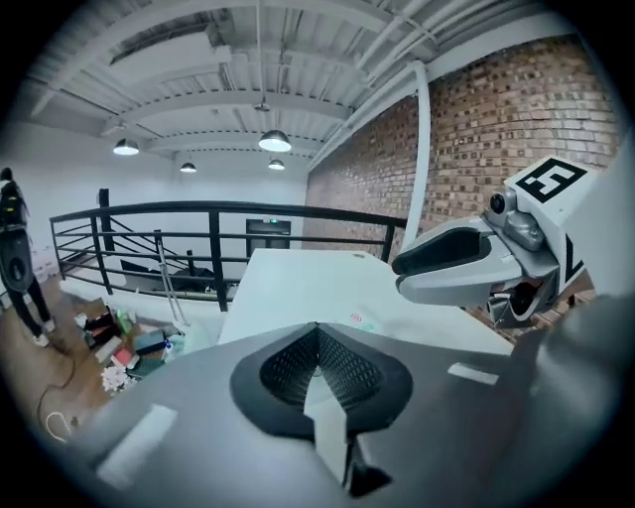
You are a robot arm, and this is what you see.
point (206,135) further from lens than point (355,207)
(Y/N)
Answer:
Y
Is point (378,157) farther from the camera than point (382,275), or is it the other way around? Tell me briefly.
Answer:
The farther one is point (378,157).
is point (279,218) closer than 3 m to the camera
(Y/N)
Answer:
N
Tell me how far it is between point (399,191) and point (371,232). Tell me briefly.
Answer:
Estimated: 0.63 m.
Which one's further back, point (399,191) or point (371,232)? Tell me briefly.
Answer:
It would be point (371,232).
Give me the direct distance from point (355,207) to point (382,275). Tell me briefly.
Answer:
Best guess: 1.94 m.
